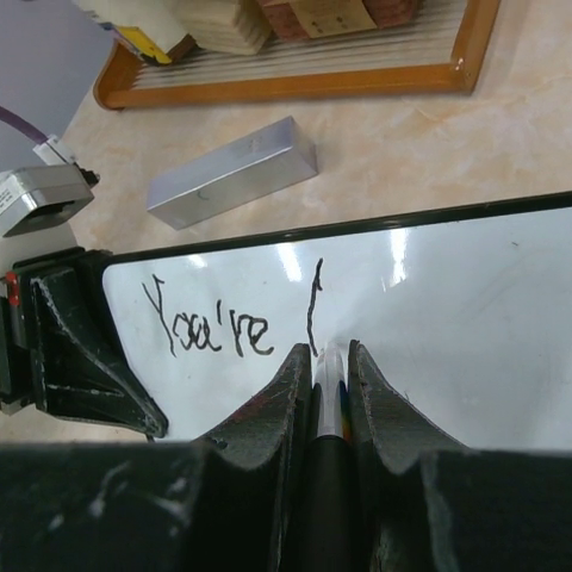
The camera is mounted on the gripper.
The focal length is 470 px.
Edge to edge, the silver metal block seen at <275, 157> spans 55mm.
Depth-wise, of the marker seen at <330, 497> and the silver metal block seen at <275, 157>, the nearer is the marker.
A ruler laid along the silver metal block seen at <275, 157> would read about 172mm.
Relative to the camera, the whiteboard sits at a depth of 186mm.
